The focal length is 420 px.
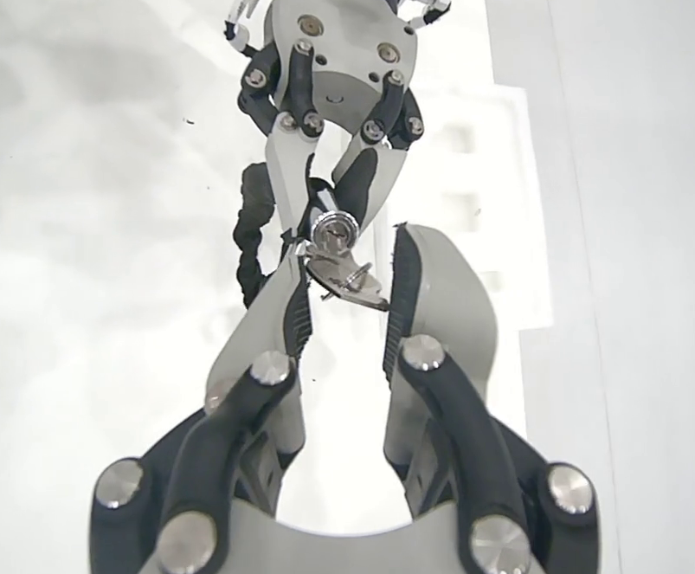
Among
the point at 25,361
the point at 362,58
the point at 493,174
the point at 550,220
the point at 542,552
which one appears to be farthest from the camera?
the point at 550,220

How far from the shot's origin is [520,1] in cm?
127.2

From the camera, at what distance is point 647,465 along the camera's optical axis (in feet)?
4.093

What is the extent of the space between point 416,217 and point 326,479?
30.1 centimetres

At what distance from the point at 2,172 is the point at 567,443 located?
4.571 feet

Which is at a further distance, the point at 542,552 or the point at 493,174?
the point at 493,174

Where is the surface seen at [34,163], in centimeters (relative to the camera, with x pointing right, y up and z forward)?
(-31.9, 12.5, 41.0)

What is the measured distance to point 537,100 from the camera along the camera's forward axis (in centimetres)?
125.6

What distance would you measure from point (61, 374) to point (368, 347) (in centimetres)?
30.8

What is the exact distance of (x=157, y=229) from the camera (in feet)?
1.420

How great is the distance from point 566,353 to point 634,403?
0.983 ft

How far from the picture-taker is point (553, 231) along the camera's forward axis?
1.236 meters

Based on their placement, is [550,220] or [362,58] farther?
[550,220]

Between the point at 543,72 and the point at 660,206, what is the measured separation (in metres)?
0.615

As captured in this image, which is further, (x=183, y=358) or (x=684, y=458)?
(x=684, y=458)

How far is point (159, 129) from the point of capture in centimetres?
43.7

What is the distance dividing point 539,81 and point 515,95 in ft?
3.228

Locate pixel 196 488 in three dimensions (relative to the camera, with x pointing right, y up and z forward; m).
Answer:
(-0.024, -0.031, 0.066)

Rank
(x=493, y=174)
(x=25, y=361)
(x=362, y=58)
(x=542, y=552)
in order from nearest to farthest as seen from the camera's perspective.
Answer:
(x=542, y=552), (x=362, y=58), (x=25, y=361), (x=493, y=174)

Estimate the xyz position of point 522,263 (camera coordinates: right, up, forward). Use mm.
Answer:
(205, 28, 480)

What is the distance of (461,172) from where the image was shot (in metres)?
0.474

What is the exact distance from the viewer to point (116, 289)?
1.384ft

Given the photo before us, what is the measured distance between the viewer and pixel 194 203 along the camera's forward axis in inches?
17.38
